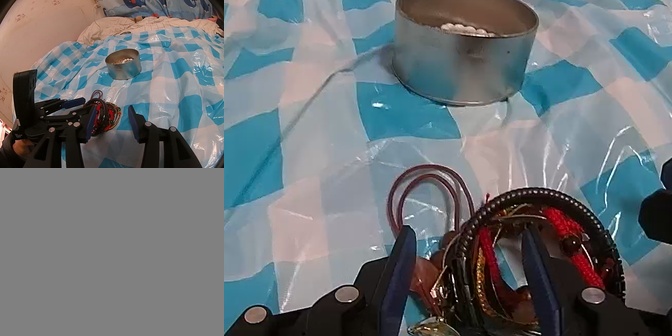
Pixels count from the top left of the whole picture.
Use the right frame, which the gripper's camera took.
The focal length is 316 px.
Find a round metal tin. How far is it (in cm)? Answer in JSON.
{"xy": [466, 47], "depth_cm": 17.0}
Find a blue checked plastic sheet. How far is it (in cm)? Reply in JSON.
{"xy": [238, 129], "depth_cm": 16.4}
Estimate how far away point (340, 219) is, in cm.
14.6
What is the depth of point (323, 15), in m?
0.276
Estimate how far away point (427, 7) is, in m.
0.226
